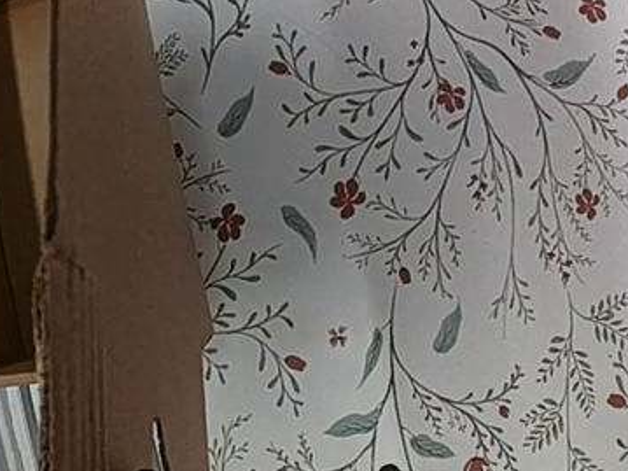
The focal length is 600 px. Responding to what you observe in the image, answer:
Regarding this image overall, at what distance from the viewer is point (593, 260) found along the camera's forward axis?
0.280m

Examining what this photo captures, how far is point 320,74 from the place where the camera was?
304 mm

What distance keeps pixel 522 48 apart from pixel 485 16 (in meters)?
0.026

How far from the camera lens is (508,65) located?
0.950ft

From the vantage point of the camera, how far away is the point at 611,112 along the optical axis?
0.280 meters

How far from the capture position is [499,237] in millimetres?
288

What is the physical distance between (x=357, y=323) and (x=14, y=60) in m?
0.210

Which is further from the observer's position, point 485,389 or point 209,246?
point 209,246

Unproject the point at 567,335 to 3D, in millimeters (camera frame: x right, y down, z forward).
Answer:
(128, 51, 281)

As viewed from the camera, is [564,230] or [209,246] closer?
[564,230]

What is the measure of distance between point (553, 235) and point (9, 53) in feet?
0.915

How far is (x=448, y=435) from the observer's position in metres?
0.288

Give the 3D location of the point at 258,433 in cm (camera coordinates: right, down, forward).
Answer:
(-2.8, 10.5, 30.3)

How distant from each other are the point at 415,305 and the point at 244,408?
10.4cm

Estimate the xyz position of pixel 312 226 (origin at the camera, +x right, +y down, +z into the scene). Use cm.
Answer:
(-0.1, -0.4, 30.2)

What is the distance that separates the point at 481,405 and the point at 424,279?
71 millimetres

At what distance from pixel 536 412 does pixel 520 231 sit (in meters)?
0.092

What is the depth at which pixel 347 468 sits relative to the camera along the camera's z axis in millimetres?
295

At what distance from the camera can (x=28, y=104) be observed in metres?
0.245

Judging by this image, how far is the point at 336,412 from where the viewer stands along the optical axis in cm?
29.8
